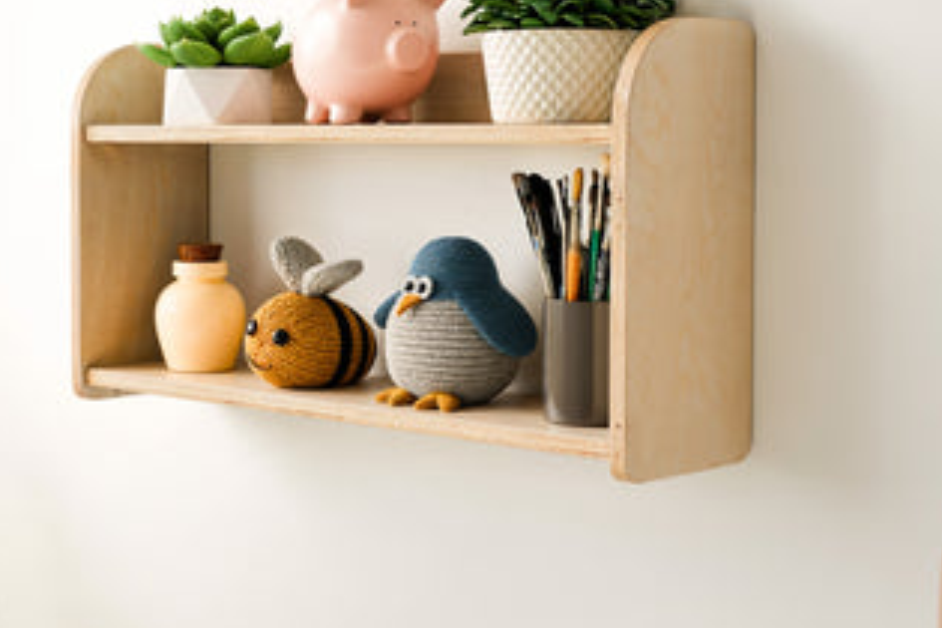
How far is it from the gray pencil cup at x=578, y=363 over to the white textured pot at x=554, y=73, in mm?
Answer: 243mm
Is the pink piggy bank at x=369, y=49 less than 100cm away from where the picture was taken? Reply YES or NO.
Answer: NO
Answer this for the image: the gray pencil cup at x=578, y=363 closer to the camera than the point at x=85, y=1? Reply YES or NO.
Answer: YES
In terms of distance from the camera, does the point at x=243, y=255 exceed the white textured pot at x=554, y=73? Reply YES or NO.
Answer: YES
